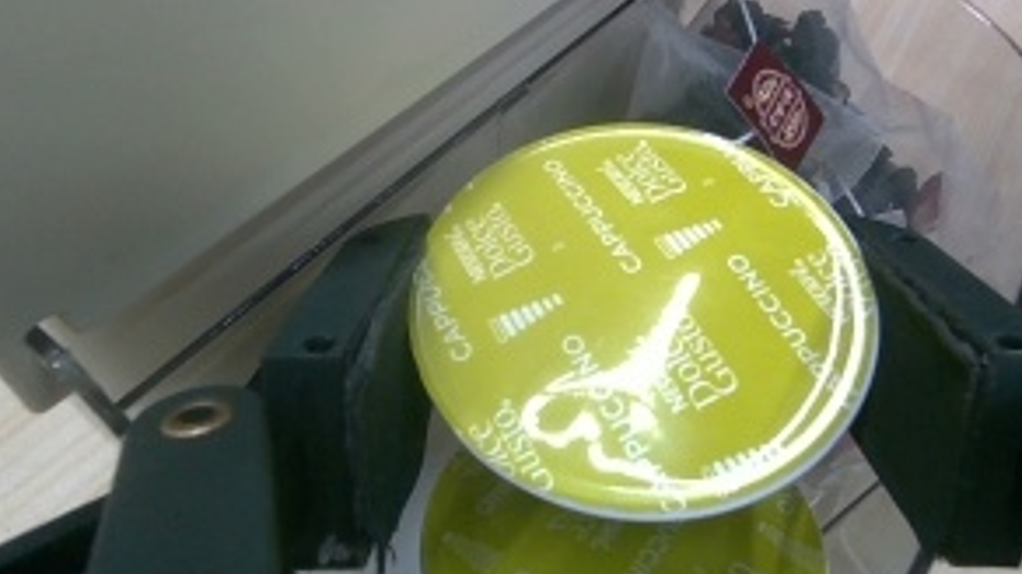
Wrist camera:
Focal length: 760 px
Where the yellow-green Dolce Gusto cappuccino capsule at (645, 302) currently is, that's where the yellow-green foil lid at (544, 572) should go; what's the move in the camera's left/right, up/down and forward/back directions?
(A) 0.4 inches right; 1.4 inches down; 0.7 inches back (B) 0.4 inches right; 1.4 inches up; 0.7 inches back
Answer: B
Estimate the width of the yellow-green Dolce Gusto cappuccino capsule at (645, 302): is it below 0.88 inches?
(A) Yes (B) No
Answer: B
